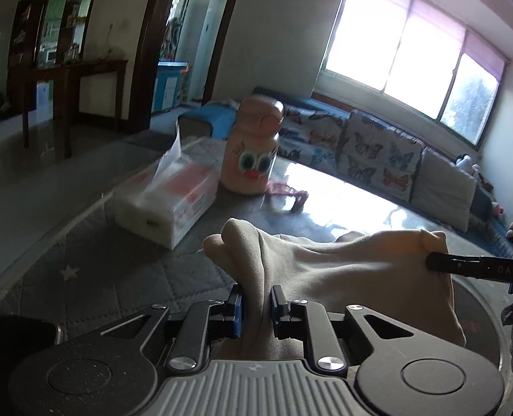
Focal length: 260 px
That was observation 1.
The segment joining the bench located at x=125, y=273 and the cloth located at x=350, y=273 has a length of 0.215 meters.
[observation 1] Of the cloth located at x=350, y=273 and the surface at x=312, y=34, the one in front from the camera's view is the cloth located at x=350, y=273.
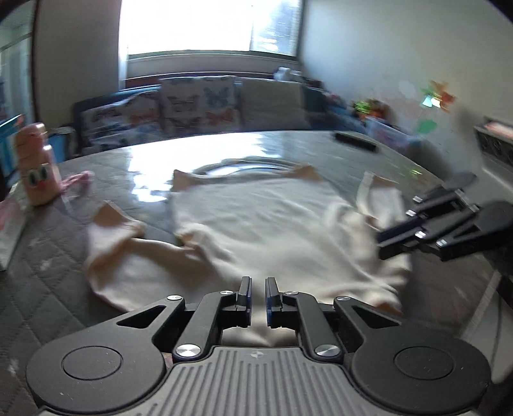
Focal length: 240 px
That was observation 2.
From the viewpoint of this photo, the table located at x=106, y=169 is 0.437 meters away.
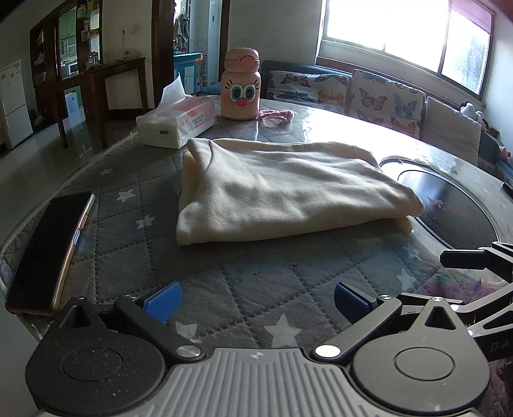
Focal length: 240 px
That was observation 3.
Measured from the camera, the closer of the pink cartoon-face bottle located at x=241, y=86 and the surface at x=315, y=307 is the surface at x=315, y=307.
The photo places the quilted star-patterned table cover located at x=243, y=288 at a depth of 0.179 meters.
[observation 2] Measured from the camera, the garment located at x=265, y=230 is 0.325 meters away.
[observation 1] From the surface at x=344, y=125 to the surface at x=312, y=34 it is 0.779 meters.
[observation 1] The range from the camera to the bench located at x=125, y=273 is 0.227 meters.
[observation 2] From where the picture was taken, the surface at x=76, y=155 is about 1.211 meters away.
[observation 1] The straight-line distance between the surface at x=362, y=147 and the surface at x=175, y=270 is 1.697 meters.
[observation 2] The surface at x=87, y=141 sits 1.250 meters from the camera.
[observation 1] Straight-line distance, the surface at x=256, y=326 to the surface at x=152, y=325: 0.067 meters.
